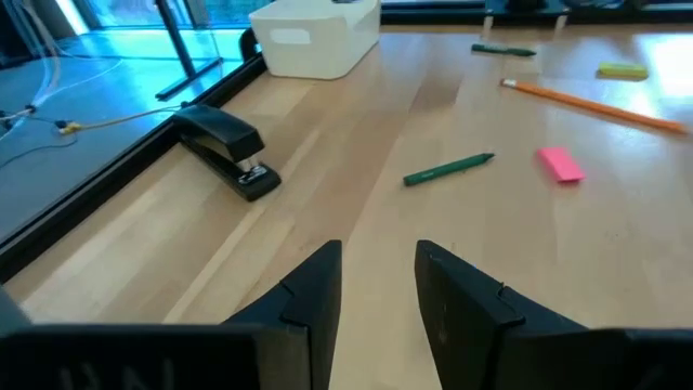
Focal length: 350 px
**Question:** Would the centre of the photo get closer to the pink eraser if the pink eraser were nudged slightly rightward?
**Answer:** no

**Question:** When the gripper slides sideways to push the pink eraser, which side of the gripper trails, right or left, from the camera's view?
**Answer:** left

